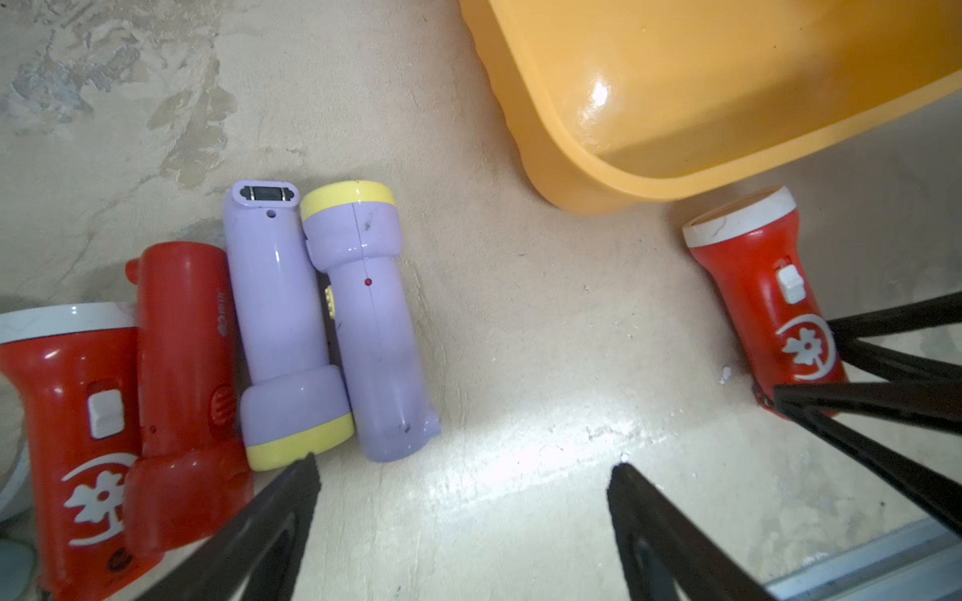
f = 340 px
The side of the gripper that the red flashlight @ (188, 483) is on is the left.
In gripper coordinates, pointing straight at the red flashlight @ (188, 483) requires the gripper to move down.
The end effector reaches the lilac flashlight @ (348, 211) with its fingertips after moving 5.2 cm to the left, 5.1 cm up and 8.4 cm forward.
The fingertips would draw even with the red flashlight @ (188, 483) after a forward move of 2.8 cm.
